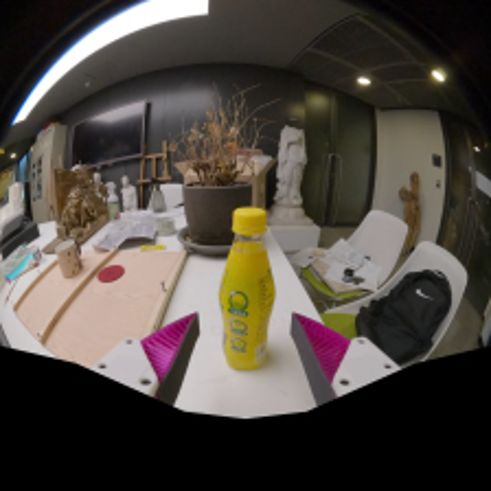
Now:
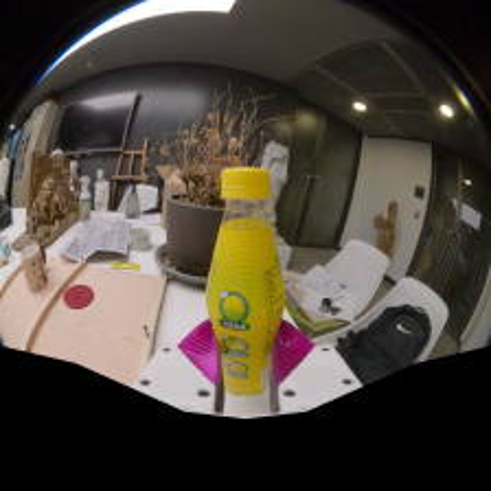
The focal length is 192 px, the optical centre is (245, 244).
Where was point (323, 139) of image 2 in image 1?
[337, 117]
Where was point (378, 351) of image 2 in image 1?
[398, 318]
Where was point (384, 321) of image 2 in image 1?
[404, 287]
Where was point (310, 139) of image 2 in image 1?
[324, 119]
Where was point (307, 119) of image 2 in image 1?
[318, 100]
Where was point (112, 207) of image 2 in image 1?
[141, 207]
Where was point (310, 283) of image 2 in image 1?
[334, 257]
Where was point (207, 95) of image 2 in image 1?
[212, 92]
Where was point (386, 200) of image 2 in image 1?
[408, 171]
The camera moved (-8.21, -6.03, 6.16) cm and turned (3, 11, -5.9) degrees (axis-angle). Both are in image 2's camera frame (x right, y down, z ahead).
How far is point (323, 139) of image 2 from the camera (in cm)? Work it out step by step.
Same point in image 1: (337, 117)
Lens distortion: too large to triangulate
Estimated depth ≈ 283.8 cm
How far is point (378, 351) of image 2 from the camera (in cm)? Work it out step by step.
Same point in image 1: (398, 318)
Lens distortion: too large to triangulate
Estimated depth ≈ 52.1 cm
